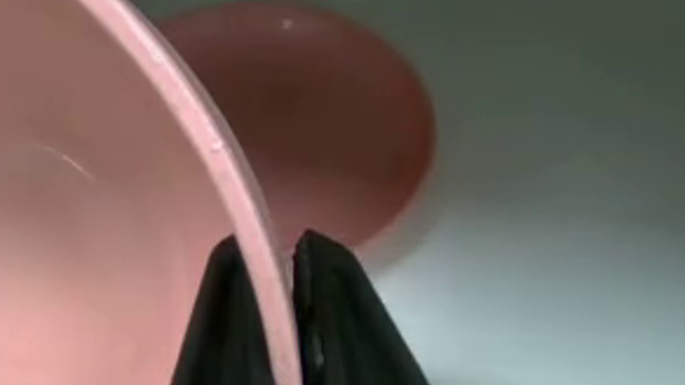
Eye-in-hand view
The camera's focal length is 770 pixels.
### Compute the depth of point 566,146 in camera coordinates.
331 millimeters

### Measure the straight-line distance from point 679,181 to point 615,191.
24 millimeters

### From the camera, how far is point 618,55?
358 millimeters

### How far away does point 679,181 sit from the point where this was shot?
320 millimeters

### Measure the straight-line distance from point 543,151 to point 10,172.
235 millimeters

